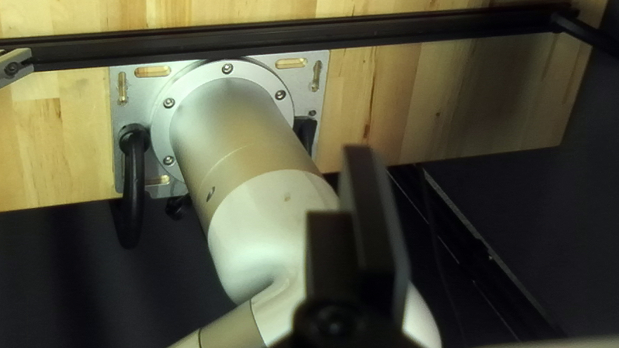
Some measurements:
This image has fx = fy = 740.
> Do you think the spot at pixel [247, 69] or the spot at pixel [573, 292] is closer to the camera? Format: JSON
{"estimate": "spot at pixel [247, 69]"}
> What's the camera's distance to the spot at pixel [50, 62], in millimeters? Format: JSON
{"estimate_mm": 553}
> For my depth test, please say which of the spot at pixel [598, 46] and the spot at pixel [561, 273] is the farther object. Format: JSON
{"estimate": "spot at pixel [561, 273]"}
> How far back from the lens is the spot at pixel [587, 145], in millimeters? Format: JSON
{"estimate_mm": 775}
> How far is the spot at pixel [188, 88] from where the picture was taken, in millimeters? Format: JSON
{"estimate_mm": 579}
